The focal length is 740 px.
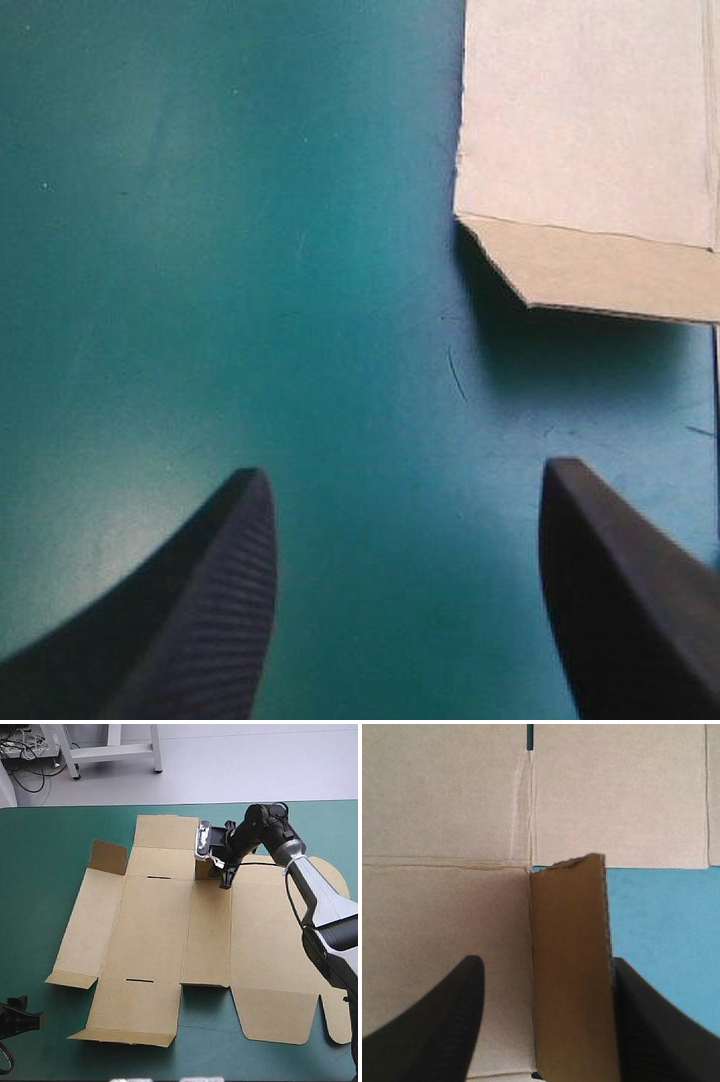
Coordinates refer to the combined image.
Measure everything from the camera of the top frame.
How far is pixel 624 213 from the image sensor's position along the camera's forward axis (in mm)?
275

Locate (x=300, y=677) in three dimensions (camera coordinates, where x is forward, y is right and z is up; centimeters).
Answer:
(25.5, -1.9, -10.5)

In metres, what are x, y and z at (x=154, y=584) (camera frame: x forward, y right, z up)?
(0.086, -0.023, -0.025)

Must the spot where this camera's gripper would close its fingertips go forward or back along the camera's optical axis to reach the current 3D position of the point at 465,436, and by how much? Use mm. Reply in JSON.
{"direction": "forward", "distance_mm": 144}

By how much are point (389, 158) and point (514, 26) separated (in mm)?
77

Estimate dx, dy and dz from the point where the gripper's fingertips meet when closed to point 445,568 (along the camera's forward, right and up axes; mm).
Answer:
(135, 21, -45)

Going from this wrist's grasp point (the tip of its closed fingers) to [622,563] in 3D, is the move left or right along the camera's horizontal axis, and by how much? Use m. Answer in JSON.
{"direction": "right", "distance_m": 0.022}

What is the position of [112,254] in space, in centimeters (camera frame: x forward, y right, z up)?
(30.1, -9.8, 4.2)

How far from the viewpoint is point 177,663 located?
0.254 ft

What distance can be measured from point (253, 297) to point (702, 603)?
231 millimetres

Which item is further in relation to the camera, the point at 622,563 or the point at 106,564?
the point at 106,564

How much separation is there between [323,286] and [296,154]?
5.8 cm

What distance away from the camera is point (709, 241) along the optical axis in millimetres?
268

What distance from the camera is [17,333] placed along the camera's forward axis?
298 millimetres

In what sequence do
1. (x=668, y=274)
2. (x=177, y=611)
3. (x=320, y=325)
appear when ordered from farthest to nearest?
1. (x=320, y=325)
2. (x=668, y=274)
3. (x=177, y=611)

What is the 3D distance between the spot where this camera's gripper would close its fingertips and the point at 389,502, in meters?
0.145

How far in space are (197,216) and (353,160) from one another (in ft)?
0.218

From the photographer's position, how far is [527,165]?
11.19 inches

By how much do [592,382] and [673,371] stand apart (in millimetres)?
29

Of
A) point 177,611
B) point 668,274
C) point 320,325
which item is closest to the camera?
point 177,611

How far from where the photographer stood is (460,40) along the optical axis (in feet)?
0.989

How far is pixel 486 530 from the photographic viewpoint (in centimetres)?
25.7

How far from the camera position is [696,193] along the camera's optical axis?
27.3cm

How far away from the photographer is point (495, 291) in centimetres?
27.6

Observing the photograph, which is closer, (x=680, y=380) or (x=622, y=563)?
(x=622, y=563)

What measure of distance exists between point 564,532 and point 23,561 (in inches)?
9.15

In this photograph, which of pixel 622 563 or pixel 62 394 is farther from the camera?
pixel 62 394
